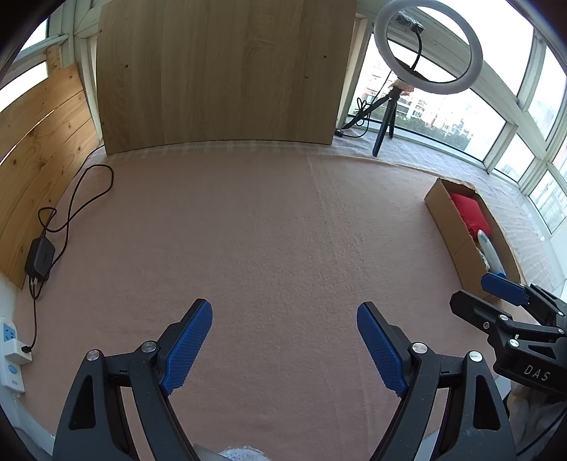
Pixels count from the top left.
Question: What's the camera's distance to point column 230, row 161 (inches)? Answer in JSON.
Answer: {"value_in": 14.6}

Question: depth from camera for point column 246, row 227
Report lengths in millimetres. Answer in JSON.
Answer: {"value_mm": 290}

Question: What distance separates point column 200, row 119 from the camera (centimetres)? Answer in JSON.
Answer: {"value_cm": 37.1}

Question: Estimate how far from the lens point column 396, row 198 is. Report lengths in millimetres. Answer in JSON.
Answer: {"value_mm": 376}

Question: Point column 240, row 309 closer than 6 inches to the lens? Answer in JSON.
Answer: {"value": false}

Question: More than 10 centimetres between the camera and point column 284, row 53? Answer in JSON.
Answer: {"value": true}

